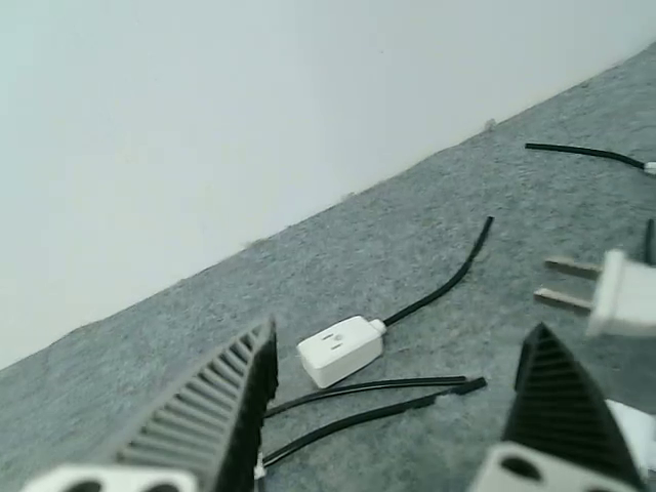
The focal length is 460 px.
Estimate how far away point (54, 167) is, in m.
0.40
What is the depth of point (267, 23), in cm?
41.7
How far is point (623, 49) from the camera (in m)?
0.58
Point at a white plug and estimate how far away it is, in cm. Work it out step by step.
Pixel: (346, 345)
Edges: (306, 368), (385, 327)
Apparent span = sqrt((385 - 306)^2 + (368 - 327)^2) = 89 px
Real span ≈ 5.9 cm
Distance from the camera = focal length * real span / apparent span = 460 * 5.9 / 89 = 30.5 cm
